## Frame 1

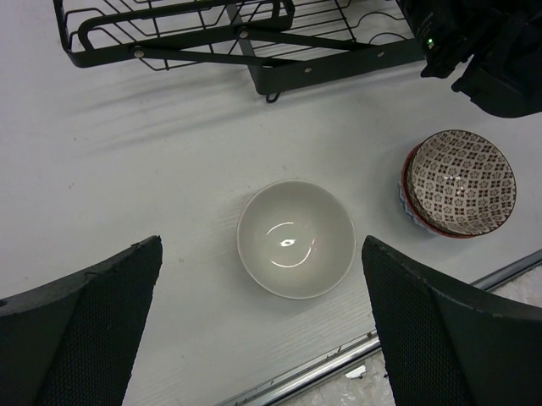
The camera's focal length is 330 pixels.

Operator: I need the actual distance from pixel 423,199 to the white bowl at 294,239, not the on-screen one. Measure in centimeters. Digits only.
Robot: 15
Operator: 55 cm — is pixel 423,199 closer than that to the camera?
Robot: Yes
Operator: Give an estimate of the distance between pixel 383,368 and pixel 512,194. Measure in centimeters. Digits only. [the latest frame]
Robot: 23
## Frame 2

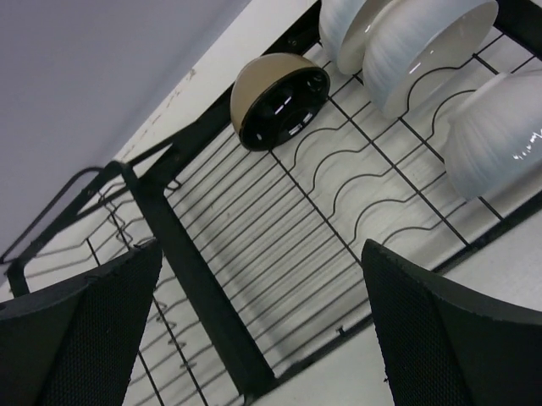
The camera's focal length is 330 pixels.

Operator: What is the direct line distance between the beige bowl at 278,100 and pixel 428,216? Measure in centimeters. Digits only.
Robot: 20
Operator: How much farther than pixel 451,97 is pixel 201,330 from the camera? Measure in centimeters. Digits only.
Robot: 9
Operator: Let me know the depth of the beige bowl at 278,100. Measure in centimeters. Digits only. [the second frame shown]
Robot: 37
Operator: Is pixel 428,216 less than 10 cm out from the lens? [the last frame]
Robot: No
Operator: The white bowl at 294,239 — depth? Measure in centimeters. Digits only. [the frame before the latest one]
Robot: 38
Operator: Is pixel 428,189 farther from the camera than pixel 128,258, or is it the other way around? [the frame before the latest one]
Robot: pixel 428,189
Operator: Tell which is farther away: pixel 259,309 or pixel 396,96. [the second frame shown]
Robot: pixel 259,309
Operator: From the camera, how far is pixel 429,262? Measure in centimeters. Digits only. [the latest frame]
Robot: 33
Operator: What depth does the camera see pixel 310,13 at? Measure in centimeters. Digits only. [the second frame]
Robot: 37
